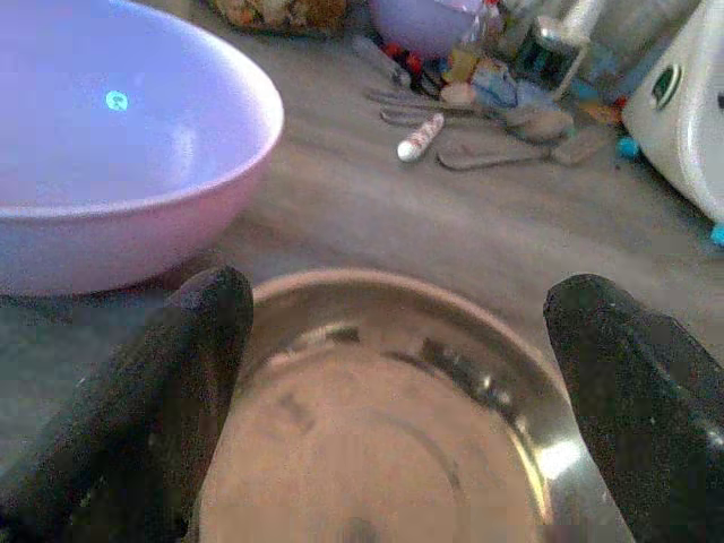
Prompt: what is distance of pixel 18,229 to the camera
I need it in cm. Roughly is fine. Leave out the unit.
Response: 10

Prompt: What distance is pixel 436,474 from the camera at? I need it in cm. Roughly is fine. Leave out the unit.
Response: 15

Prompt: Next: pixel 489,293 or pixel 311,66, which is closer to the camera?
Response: pixel 489,293

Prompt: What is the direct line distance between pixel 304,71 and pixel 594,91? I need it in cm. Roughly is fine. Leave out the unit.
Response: 36

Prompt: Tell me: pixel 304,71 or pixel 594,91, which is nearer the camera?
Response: pixel 304,71

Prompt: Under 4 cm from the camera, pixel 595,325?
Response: nope

